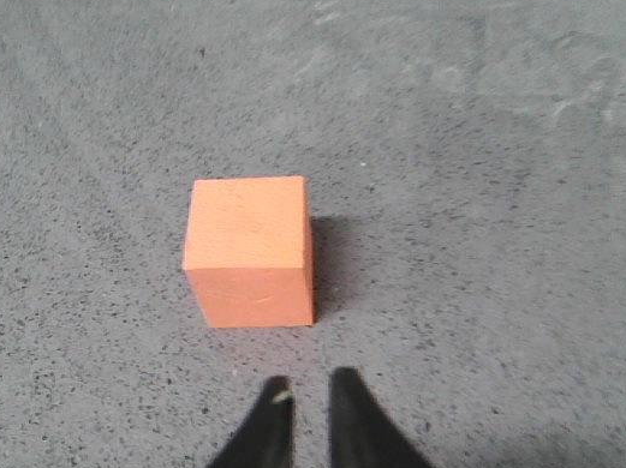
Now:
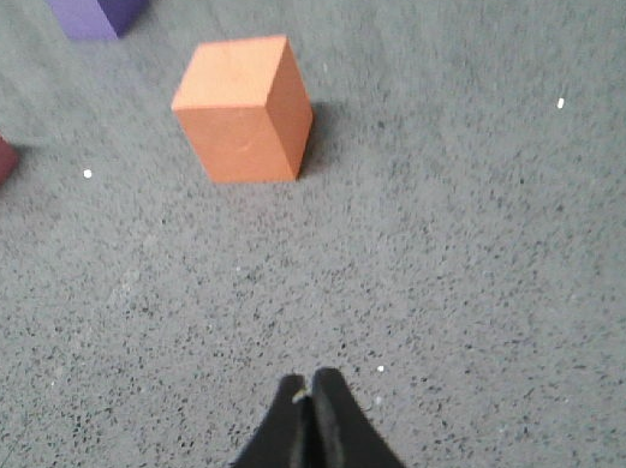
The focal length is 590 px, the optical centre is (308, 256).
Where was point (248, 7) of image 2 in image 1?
out of view
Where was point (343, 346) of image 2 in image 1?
out of view
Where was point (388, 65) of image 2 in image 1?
[28, 239]
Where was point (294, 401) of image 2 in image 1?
on the gripper
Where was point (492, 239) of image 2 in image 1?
[140, 459]
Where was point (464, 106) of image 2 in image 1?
[109, 289]
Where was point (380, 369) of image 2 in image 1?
out of view
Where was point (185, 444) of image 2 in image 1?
out of view
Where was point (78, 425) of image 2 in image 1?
out of view
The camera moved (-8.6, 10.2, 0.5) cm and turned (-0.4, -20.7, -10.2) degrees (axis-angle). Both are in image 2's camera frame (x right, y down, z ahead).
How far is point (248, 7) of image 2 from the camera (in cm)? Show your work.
In image 1: out of view, so can't triangulate
Depth by eye ≈ 51.5 cm
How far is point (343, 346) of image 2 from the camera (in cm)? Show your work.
In image 1: out of view, so can't triangulate
Depth by eye ≈ 29.4 cm
